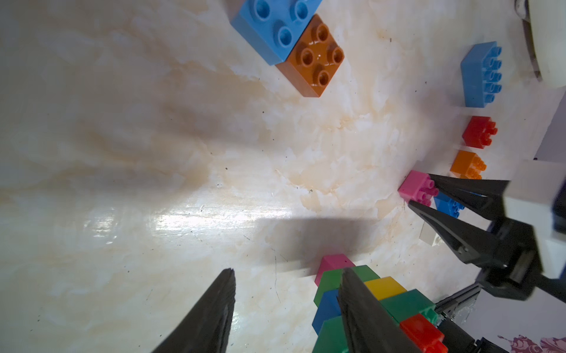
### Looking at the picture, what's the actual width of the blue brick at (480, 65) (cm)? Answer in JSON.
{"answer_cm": 4.4}

